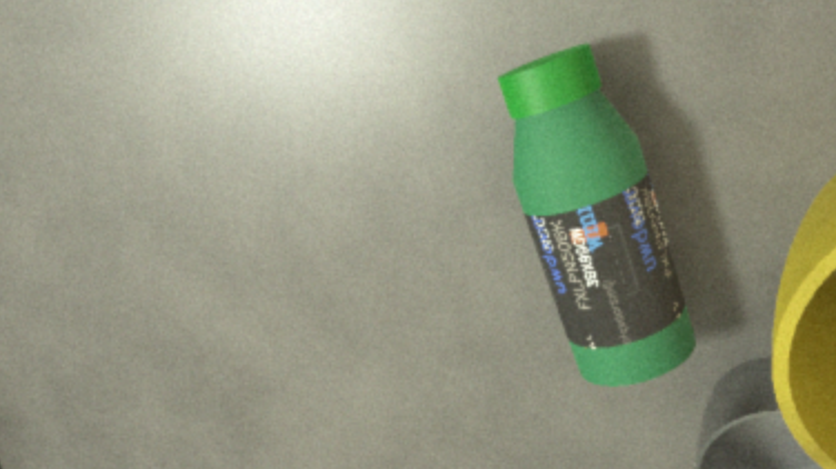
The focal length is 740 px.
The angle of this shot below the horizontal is 61 deg.
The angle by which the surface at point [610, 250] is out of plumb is 71 deg.
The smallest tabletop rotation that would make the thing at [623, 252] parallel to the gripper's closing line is 69 deg.
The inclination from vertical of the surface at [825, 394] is 8 deg.
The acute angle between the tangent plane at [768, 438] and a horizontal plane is 0 deg.
